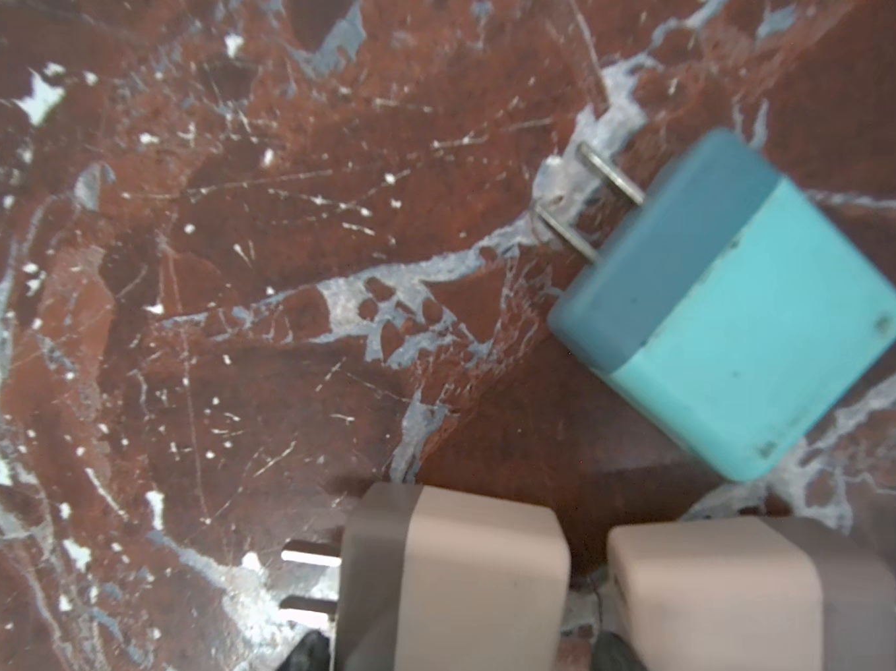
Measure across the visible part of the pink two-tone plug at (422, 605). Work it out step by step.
Physical size ≈ 4.4 cm
Edge pixels: (337, 592), (559, 626)
Size in pixels = √((559 − 337)² + (626 − 592)²) = 225 px
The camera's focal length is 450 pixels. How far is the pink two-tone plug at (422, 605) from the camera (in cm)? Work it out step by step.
Depth = focal length × physical size ÷ size in pixels = 450 × 4.4 ÷ 225 = 8.8 cm
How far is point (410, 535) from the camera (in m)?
0.09
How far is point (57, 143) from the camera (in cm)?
11.1
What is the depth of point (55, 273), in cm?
11.6
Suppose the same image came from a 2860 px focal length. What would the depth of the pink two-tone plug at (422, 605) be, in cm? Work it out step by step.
Depth = focal length × physical size ÷ size in pixels = 2860 × 4.4 ÷ 225 = 55.9 cm
